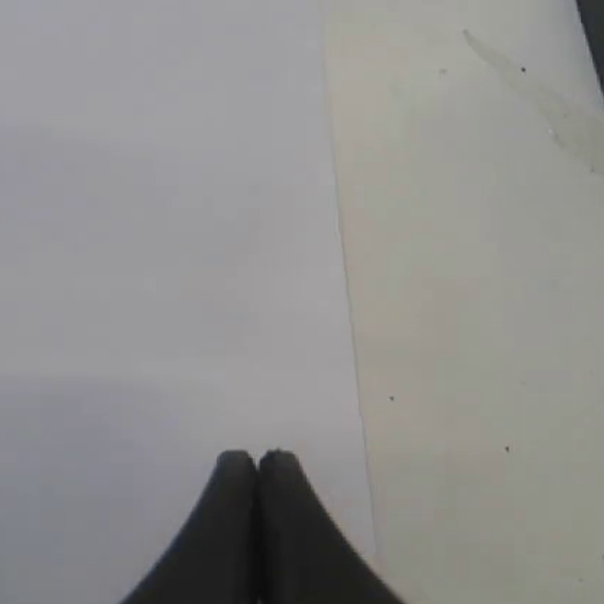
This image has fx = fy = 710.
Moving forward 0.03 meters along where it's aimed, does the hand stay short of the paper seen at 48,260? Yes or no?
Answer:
yes
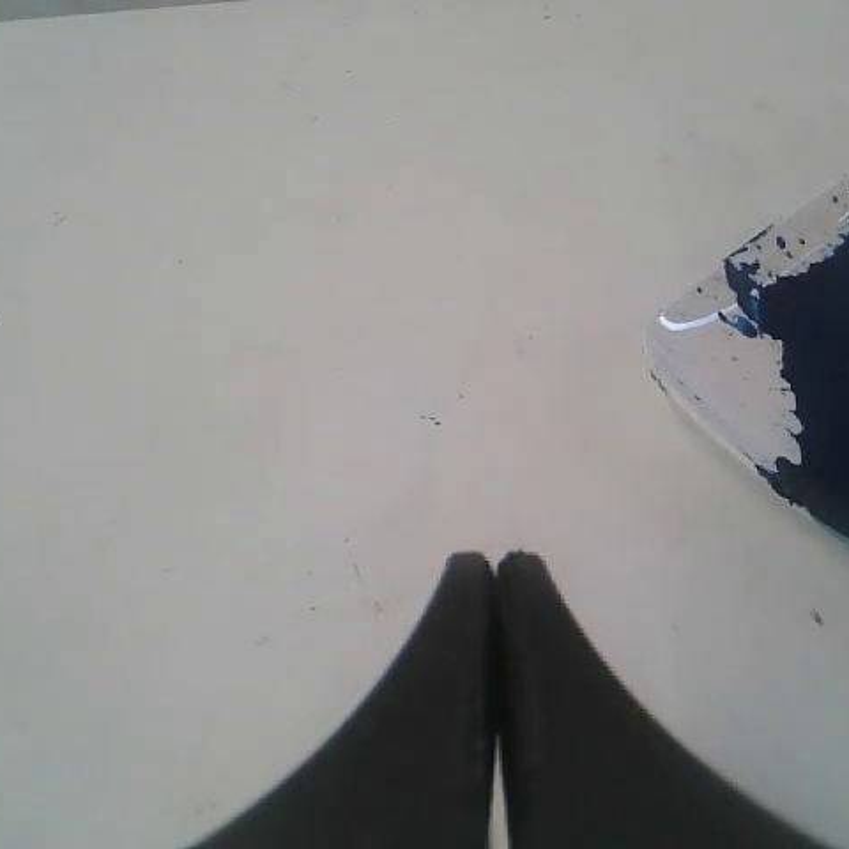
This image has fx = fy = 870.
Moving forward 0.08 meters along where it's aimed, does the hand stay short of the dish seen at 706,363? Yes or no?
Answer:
yes
